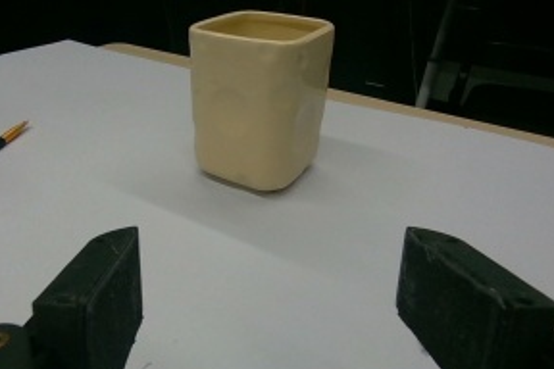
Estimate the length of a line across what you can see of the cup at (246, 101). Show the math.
Actual span ≈ 9.5 cm
Opposite edges: (193, 101), (324, 101)
Span in pixels = 324 − 193 = 131 px
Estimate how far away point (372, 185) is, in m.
0.33
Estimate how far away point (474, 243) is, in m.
0.28
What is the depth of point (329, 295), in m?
0.24
